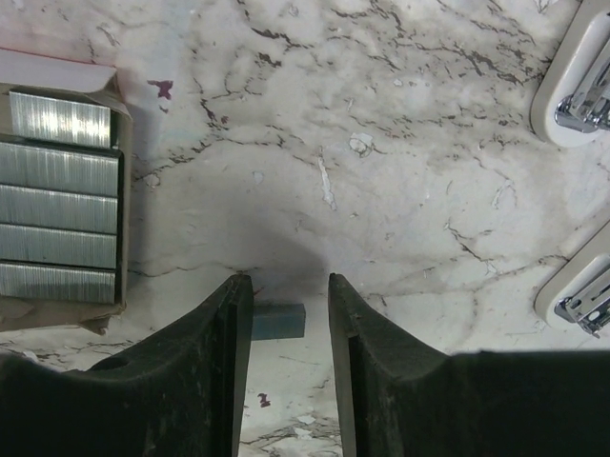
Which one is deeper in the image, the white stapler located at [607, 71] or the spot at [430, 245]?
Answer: spot at [430, 245]
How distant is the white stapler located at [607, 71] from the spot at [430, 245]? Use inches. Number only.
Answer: 3.0
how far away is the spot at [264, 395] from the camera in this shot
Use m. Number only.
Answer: 0.184
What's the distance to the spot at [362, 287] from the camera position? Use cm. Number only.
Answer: 16.3
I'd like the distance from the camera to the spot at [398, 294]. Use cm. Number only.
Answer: 16.8
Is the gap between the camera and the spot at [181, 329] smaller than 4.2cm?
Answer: No.
